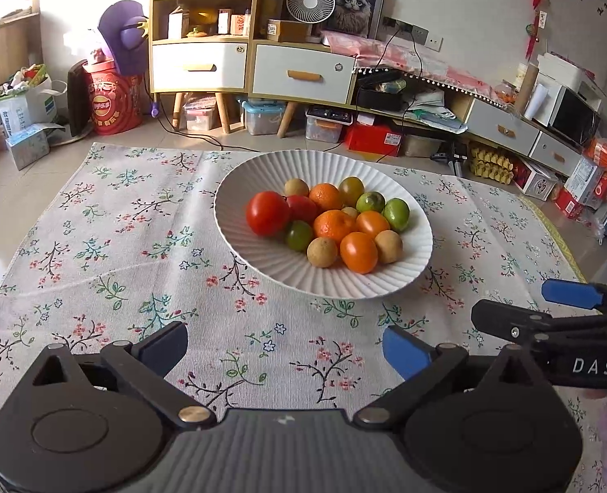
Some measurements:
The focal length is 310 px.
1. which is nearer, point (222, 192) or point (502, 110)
It's point (222, 192).
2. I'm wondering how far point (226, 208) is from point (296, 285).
Around 4.1 inches.
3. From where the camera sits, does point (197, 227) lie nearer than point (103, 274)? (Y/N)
N
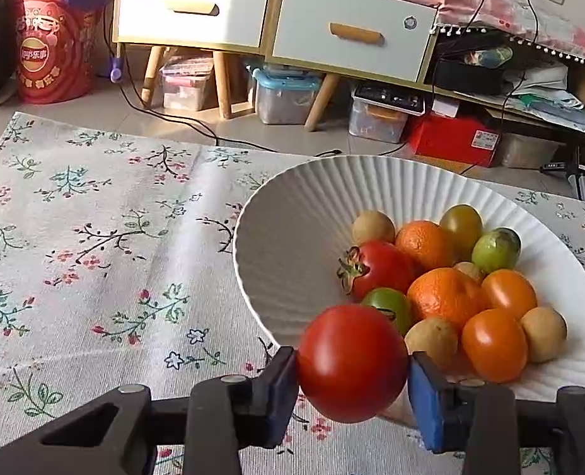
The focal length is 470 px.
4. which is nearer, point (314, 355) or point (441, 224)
It's point (314, 355).
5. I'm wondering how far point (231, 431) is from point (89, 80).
Around 53.9 inches.
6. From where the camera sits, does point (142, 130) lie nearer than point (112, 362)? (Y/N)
N
